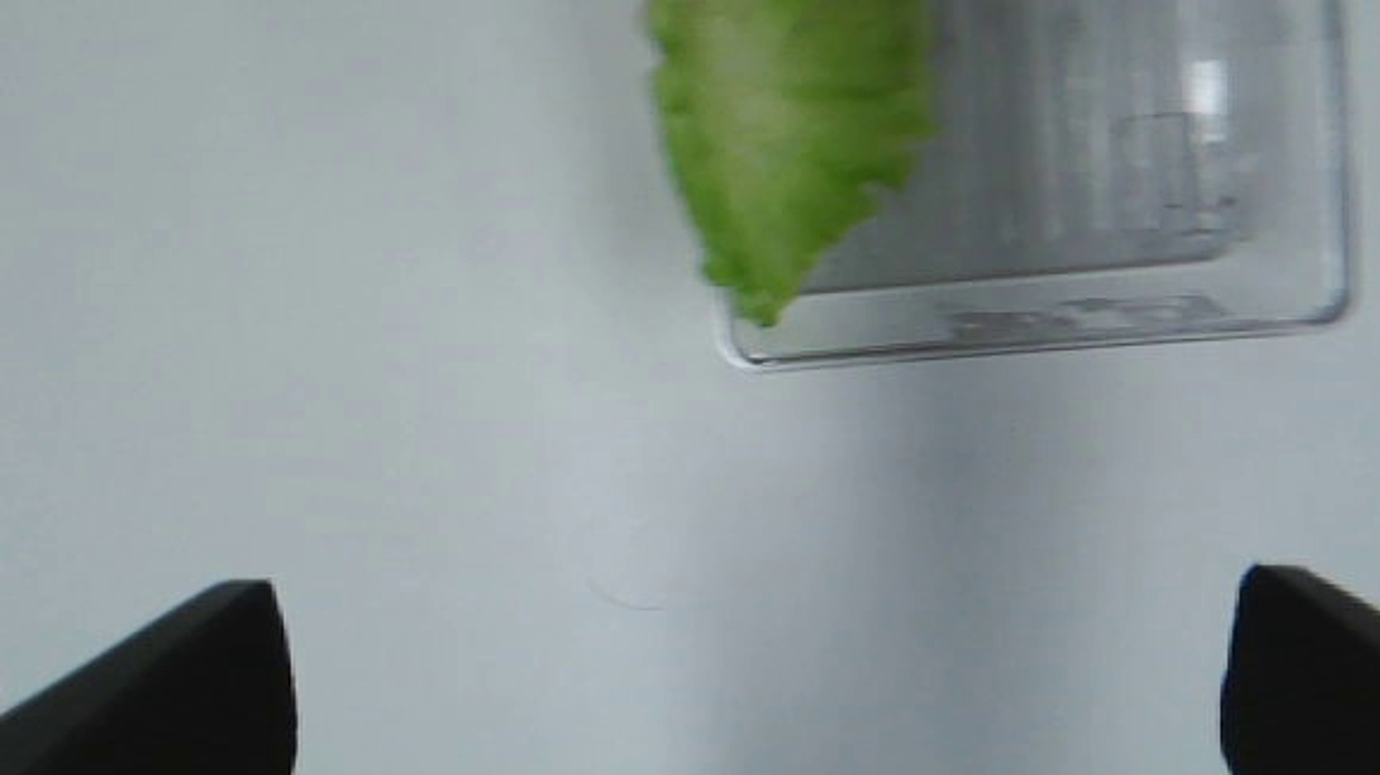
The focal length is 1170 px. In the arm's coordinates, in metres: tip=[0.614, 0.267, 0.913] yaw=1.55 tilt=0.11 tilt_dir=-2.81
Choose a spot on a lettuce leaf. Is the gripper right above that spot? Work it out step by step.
Lettuce leaf: pixel (787, 17)
Going straight down, the gripper lands at: (772, 320)
Gap right in the image ≈ 0.003 m
Gap up in the image ≈ 0.065 m
Image right, in the arm's axes = (cos(yaw), sin(yaw)) = (cos(1.55), sin(1.55)) = (0.021, 1.000)
Image up, in the arm's axes = (-sin(yaw), cos(yaw)) = (-1.000, 0.021)
Move = gap right * image right + gap up * image up = 0.003 * (0.021, 1.000) + 0.065 * (-1.000, 0.021) = (-0.065, 0.004) m
Goal = tip + move = (0.614, 0.267) + (-0.065, 0.004) = (0.549, 0.271) m
Length of the move = sqrt((-0.065)^2 + 0.004^2) = 0.065 m
Lined up (within 0.02 m)? 0.065 >= 0.02, so no
